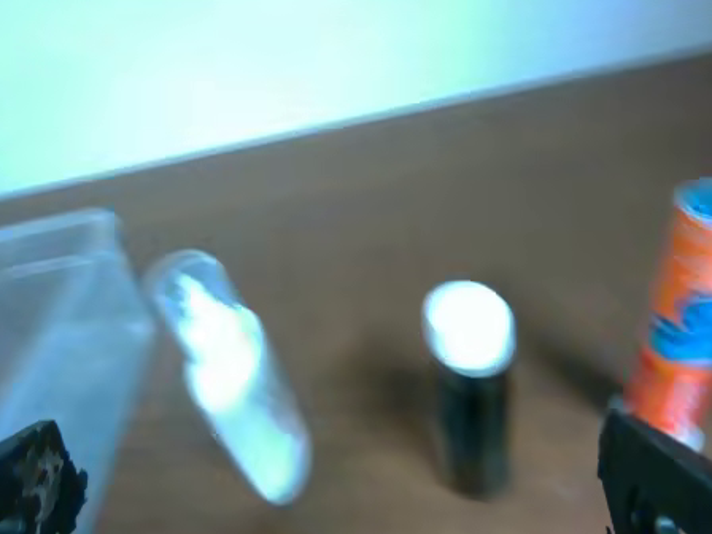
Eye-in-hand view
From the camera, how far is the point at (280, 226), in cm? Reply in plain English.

The point at (280, 226) lies at roughly 47.0 cm from the camera.

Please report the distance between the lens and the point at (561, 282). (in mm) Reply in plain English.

Seen from the camera, the point at (561, 282) lies at a depth of 356 mm.

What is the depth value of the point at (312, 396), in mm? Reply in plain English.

In camera coordinates, the point at (312, 396) has a depth of 321 mm.

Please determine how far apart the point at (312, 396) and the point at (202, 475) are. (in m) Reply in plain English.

Measured point to point, the point at (312, 396) and the point at (202, 475) are 0.079 m apart.

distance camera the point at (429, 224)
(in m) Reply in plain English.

The range from the camera to the point at (429, 224) is 0.430 m.

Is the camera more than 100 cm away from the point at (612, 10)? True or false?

False.

